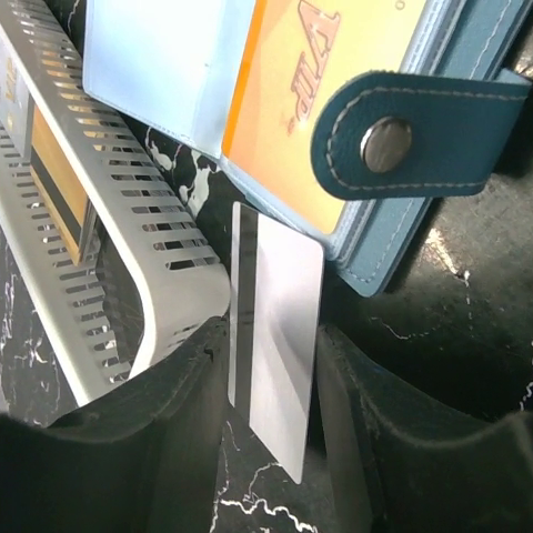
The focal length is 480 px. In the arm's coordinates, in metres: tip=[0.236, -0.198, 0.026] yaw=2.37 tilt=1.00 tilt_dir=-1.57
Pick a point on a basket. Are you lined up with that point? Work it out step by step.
Basket: pixel (168, 255)
Spot straight below the gripper: (286, 323)
Error right in the picture: about -0.041 m
Error up in the picture: about 0.019 m
Picture right, in the arm's axes = (cos(yaw), sin(yaw)) = (cos(2.37), sin(2.37)) = (-0.717, 0.697)
Picture up, in the arm's axes = (-sin(yaw), cos(yaw)) = (-0.697, -0.717)
Move = error right * picture right + error up * picture up = -0.041 * (-0.717, 0.697) + 0.019 * (-0.697, -0.717) = (0.016, -0.042) m
Goal = tip + move = (0.236, -0.198) + (0.016, -0.042) = (0.252, -0.240) m
Length of the move = sqrt(0.016^2 + (-0.042)^2) = 0.045 m
Lined up (within 0.02 m)? 0.045 >= 0.02, so no
